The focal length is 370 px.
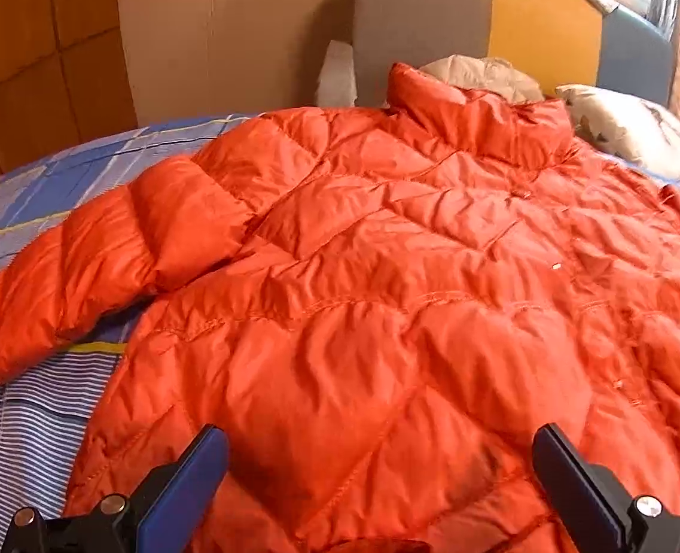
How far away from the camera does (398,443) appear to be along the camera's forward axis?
11.9 cm

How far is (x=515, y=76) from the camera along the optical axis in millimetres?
789

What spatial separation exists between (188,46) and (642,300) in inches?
61.86

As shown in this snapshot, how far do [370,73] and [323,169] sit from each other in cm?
81.5

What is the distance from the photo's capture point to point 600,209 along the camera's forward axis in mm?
272

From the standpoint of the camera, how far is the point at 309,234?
0.682ft

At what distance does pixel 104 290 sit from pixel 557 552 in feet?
0.803

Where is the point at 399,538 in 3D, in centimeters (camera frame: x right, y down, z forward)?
(1.8, 8.3, 9.6)

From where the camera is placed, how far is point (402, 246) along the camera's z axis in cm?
18.4

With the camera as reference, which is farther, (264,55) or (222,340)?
(264,55)

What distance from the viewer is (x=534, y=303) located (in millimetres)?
175

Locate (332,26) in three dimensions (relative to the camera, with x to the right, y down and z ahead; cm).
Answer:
(-5.0, -90.4, 111.4)

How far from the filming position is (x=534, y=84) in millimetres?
801

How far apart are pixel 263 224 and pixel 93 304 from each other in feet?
0.370

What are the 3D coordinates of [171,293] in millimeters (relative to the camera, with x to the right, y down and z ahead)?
(-94, 7, 191)

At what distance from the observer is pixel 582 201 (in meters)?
0.279

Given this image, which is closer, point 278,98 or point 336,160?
point 336,160

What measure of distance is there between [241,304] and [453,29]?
1.027m

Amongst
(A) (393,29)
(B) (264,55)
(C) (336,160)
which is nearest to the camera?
(C) (336,160)

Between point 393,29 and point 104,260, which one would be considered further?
point 393,29

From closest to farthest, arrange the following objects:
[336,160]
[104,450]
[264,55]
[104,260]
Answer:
[104,450], [104,260], [336,160], [264,55]

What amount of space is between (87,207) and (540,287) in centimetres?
33.3

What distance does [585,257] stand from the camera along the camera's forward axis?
0.219 meters
